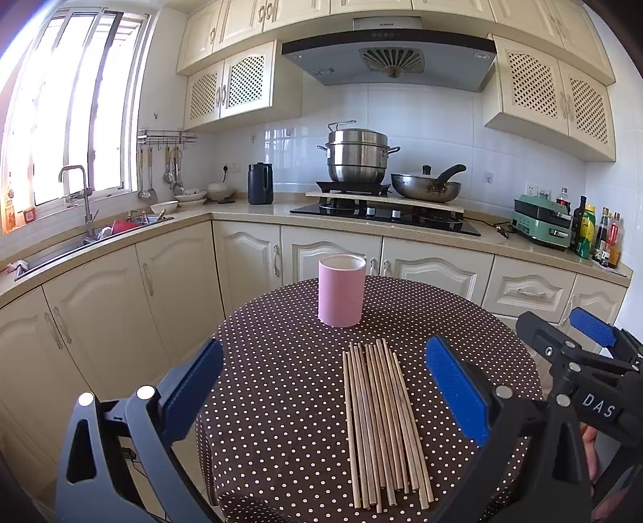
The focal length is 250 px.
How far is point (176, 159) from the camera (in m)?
1.35
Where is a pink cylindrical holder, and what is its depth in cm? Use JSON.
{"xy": [342, 273], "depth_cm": 39.5}
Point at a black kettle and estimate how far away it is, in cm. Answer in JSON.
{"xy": [260, 173], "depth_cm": 123.0}
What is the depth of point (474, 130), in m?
1.00
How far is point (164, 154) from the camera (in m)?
1.24
